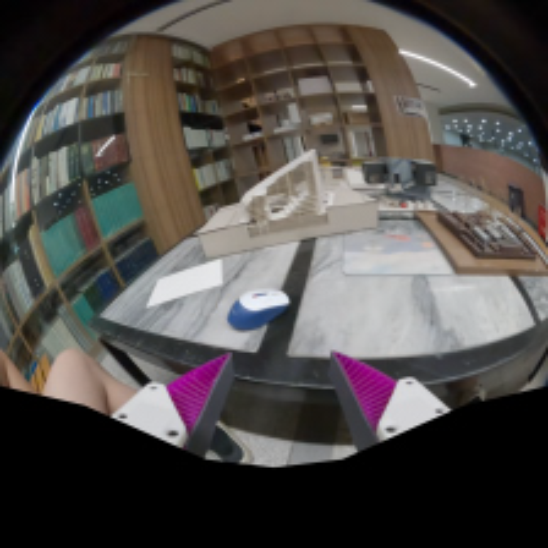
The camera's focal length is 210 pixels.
**Question:** I'm about to grab the blue-and-white mouse at (260,304). How wide is it? I need it in mm. Leave out the unit.
**Answer:** 63

**Question:** What distance is the blue-and-white mouse at (260,304) from the camera at? I need it in mm. Leave out the unit.
**Answer:** 349

**Question:** longest dimension the blue-and-white mouse at (260,304)
I need it in mm. Leave out the unit.
**Answer:** 108

